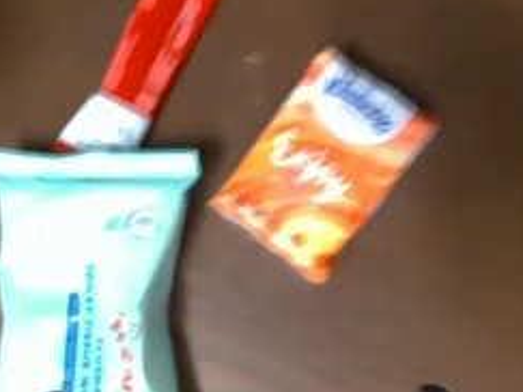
Query: Which way would a fan aimed from the pale green soft pack at the packet near (347, 134) push the air, left or right as seen by the camera?
Result: right
Query: Setting something down next to the packet near (347, 134) but not between the packet near (347, 134) and the pale green soft pack, which side of the packet near (347, 134) should it go, left or right?
Result: right
Query: Cropping in from just one edge, from which edge, bottom or top, would the packet near (347, 134) survive longer than the pale green soft pack?
Result: bottom
